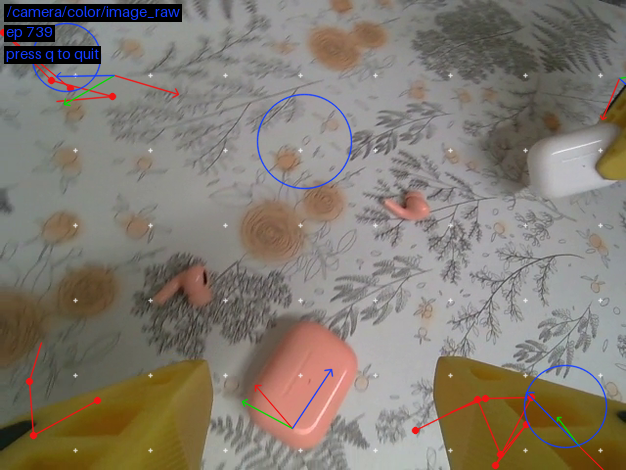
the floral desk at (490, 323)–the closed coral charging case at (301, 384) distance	142mm
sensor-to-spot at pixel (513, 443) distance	60mm
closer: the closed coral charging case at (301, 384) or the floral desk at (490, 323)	the closed coral charging case
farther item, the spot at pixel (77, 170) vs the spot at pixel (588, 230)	the spot at pixel (588, 230)
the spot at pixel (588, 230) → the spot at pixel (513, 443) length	321mm
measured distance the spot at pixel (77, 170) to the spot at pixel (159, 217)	55mm
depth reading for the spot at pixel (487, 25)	382mm
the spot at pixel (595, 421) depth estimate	61mm
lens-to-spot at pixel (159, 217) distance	223mm
